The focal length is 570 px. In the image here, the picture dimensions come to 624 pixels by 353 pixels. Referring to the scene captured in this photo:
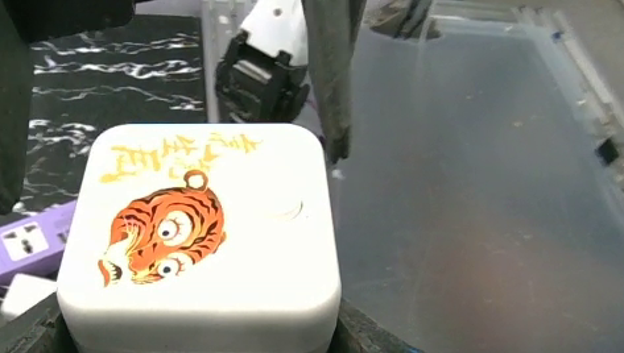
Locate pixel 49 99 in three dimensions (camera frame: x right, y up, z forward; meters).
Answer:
(-0.309, 0.093, 0.644)

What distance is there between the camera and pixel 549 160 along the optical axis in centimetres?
78.9

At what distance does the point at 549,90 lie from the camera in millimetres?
888

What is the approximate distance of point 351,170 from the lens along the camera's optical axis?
0.688 m

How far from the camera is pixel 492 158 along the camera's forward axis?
76.5 centimetres

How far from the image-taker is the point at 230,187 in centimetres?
12.3

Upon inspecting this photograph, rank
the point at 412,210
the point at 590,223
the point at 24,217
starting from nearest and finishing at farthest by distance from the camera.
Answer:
the point at 24,217
the point at 412,210
the point at 590,223

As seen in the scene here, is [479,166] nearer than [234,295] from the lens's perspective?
No

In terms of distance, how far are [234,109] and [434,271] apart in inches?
10.60

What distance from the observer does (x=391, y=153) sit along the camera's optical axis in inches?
28.47

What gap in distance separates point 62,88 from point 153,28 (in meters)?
0.169

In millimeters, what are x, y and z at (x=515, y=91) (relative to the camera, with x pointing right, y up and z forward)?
(276, 115, 868)

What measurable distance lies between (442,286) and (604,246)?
0.734ft

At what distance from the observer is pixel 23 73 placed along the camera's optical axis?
0.168m

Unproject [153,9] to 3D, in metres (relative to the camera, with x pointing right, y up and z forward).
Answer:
(-0.222, 0.233, 0.795)

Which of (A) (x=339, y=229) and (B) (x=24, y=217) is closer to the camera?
(B) (x=24, y=217)

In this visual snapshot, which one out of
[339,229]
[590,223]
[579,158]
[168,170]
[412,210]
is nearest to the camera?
[168,170]

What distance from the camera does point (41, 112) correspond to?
629 millimetres

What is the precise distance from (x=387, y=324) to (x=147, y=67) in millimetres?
429

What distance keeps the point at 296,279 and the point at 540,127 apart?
78.6cm

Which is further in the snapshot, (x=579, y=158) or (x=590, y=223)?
(x=579, y=158)

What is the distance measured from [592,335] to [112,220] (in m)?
0.626

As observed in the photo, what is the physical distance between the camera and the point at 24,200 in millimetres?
548
